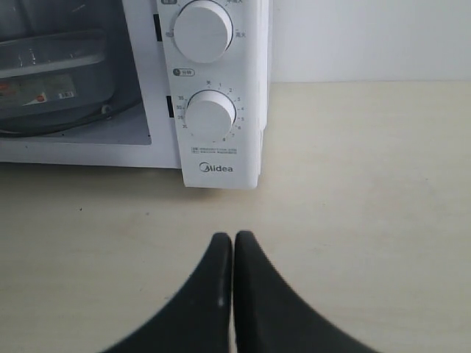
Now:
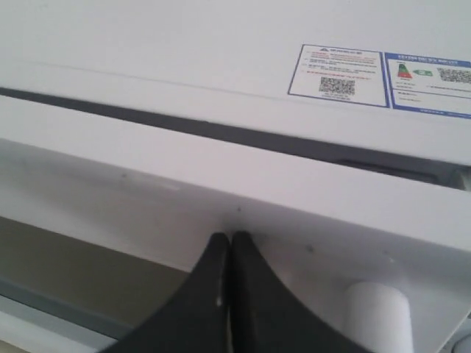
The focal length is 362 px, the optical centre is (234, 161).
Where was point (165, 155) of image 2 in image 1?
out of view
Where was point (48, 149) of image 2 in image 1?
out of view
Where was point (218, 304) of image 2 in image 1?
on the gripper
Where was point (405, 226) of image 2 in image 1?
out of view
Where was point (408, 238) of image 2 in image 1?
out of view
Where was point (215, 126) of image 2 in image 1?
out of view
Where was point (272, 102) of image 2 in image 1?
out of view
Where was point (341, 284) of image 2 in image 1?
out of view
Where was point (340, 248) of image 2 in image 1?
out of view
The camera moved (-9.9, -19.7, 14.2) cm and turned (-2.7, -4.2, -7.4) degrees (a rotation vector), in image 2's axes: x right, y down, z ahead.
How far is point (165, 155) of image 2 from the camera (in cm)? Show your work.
Same point in image 1: out of view, so can't triangulate
Estimated depth: about 12.1 cm
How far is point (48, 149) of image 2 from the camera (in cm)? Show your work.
Same point in image 1: out of view, so can't triangulate
Estimated depth: about 12.2 cm
